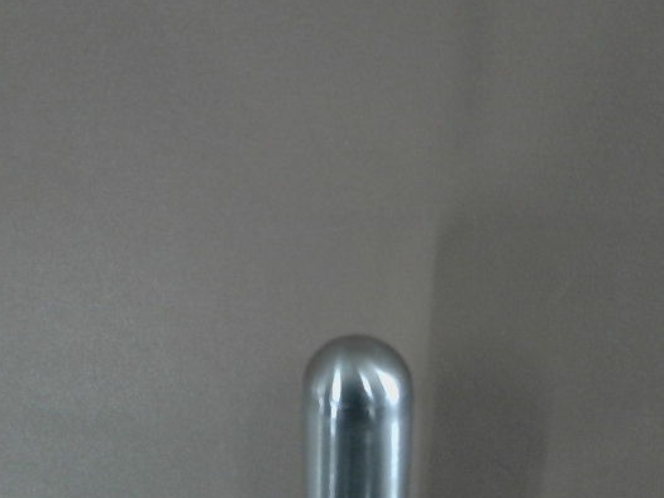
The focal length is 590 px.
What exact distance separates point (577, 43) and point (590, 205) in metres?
0.039

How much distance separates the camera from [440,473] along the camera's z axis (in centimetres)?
18.2

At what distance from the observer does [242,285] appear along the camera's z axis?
17.1cm

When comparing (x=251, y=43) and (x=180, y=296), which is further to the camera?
(x=180, y=296)

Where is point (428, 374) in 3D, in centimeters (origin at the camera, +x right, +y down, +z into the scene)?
(2.8, 3.7, 17.2)

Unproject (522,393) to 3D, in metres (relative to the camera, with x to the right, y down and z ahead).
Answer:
(0.054, 0.041, 0.169)

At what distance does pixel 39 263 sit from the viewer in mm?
181

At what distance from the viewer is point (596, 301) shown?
157mm

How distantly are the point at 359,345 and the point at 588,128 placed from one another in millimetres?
82

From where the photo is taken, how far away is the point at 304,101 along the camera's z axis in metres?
0.152

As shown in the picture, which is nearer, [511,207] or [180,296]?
[511,207]

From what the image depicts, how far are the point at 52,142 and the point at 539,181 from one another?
0.134 metres

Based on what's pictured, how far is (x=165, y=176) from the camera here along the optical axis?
165 mm

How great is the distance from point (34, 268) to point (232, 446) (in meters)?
0.085

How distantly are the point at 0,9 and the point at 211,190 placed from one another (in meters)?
0.075

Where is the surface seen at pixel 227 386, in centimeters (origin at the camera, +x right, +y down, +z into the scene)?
(-3.3, 4.3, 18.4)

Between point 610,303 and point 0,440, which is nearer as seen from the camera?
point 610,303

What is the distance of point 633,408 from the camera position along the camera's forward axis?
0.543 feet

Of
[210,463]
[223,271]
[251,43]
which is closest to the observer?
[251,43]

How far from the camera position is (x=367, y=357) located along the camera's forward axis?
16.8cm

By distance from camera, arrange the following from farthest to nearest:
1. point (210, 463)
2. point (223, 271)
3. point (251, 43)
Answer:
point (210, 463) → point (223, 271) → point (251, 43)

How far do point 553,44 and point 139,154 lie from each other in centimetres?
11.1

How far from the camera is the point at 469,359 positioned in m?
0.168
